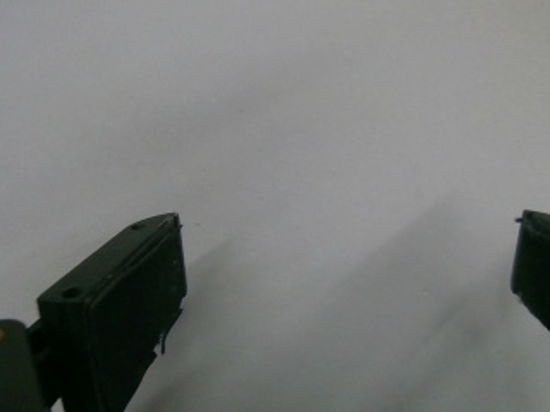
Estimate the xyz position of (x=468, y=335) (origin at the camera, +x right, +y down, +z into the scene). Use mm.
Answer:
(57, 38, 104)

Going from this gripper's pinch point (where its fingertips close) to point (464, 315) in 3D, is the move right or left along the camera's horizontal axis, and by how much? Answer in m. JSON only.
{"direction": "right", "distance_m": 0.037}

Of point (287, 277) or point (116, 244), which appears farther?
point (287, 277)

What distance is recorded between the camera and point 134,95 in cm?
14.6

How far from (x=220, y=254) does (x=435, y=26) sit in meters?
0.136

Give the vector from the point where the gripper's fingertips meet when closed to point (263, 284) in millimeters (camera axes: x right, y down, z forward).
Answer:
(-23, 16, 2)

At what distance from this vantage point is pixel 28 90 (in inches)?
5.85

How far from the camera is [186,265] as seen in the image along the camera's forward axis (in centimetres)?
11.7

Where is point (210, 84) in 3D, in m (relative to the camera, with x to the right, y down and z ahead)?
(-0.025, -0.047, 0.148)

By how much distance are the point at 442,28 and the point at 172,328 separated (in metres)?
0.161

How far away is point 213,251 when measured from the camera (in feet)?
0.390

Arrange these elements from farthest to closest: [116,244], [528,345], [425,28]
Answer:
1. [425,28]
2. [528,345]
3. [116,244]

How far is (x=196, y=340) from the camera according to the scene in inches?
4.25

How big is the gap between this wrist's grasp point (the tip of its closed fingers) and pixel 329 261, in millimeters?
11

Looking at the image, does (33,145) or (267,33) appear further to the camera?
(267,33)

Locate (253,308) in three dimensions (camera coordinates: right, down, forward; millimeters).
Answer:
(-6, 30, 111)

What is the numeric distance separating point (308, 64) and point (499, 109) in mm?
78

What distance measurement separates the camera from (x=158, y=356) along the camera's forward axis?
0.350ft

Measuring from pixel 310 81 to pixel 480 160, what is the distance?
0.234 ft

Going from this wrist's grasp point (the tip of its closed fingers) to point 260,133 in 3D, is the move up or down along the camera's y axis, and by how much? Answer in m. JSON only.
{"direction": "up", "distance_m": 0.034}

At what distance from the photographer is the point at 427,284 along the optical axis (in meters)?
0.111

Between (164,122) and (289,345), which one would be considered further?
(164,122)

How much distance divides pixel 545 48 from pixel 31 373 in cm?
20.2

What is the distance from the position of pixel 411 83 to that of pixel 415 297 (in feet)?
0.283

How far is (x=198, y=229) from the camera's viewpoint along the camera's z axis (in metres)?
0.122

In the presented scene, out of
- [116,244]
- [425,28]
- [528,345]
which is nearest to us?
[116,244]

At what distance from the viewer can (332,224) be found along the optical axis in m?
0.121
